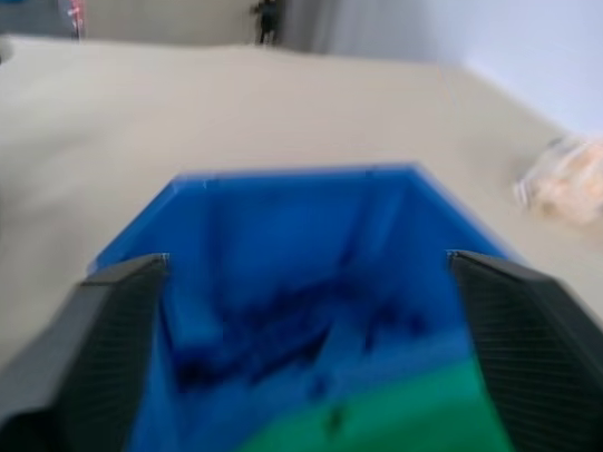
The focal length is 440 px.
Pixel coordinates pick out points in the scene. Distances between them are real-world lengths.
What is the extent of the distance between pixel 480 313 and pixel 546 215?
1.272 ft

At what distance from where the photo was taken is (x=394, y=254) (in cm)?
26.3

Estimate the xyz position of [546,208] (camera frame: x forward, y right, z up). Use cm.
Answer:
(42.5, 23.4, 1.6)

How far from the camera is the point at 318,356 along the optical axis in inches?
8.53

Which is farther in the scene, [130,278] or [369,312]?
[369,312]

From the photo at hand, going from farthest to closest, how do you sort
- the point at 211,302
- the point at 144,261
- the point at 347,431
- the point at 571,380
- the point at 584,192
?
the point at 584,192 → the point at 211,302 → the point at 347,431 → the point at 144,261 → the point at 571,380

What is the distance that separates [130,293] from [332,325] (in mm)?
171

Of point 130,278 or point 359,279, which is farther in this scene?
point 359,279

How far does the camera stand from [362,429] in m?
0.119

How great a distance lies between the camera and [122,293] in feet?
0.242

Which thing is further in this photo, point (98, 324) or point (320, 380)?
point (320, 380)

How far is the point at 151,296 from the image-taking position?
0.089 m

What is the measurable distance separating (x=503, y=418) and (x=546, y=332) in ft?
0.071

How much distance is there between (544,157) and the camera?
1.379 ft

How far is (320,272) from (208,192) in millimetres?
92

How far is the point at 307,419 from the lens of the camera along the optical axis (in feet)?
0.382

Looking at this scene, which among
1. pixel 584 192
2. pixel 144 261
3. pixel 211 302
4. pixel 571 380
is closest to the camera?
pixel 571 380

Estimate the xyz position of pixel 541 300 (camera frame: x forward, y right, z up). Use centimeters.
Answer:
(7.2, 3.9, -1.2)

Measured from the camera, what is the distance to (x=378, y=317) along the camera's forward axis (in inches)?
9.76

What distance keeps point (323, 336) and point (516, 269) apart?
0.156 m

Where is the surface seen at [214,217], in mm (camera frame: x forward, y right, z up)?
(204, -40, 4)

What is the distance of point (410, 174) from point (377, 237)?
0.043m

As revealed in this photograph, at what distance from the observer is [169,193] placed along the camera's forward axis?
0.619 feet
